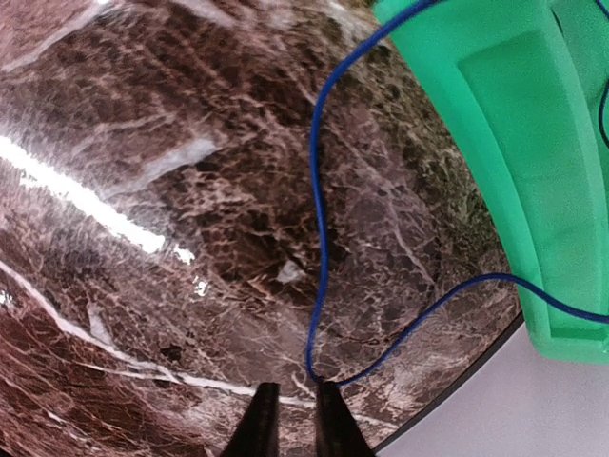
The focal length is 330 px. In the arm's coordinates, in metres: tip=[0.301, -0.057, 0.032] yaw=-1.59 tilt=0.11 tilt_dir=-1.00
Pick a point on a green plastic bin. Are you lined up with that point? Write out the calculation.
Green plastic bin: at (512, 71)
Going straight down, the gripper lands at: (291, 352)
Gap right in the image ≈ 0.034 m
Gap up in the image ≈ 0.092 m
Image right, in the arm's axes = (cos(yaw), sin(yaw)) = (cos(-1.59), sin(-1.59)) = (-0.019, -1.000)
Image up, in the arm's axes = (-sin(yaw), cos(yaw)) = (1.000, -0.019)
Move = gap right × image right + gap up × image up = 0.034 × (-0.019, -1.000) + 0.092 × (1.000, -0.019) = (0.091, -0.036) m
Target = tip + move = (0.301, -0.057) + (0.091, -0.036) = (0.392, -0.093) m
Distance to move = √(0.091² + (-0.036)²) = 0.098 m
Lined up (within 0.02 m)? 0.098 ≥ 0.02, so no
